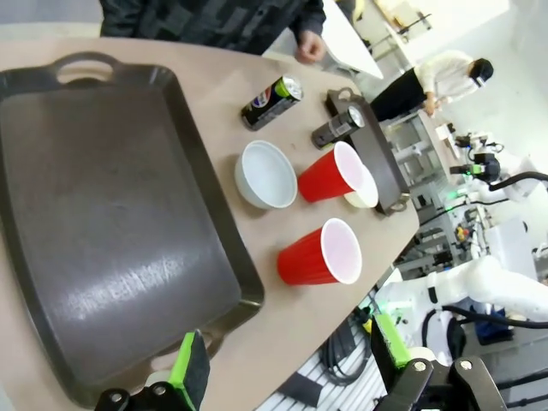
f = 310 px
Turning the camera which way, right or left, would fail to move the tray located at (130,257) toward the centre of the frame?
right
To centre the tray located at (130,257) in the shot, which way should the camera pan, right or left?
left
